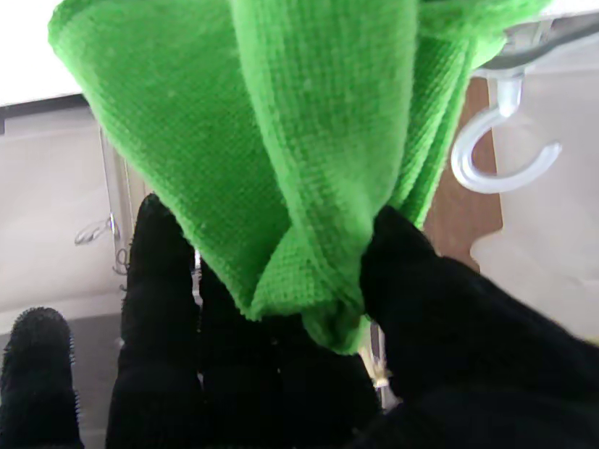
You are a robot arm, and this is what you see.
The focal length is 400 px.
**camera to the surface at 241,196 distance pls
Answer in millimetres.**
The surface at 241,196 sits about 88 millimetres away.

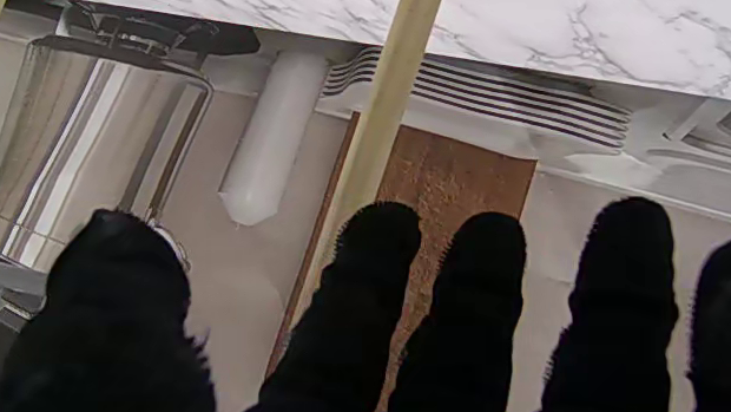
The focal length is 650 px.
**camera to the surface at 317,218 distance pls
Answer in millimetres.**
The surface at 317,218 sits about 548 millimetres away.

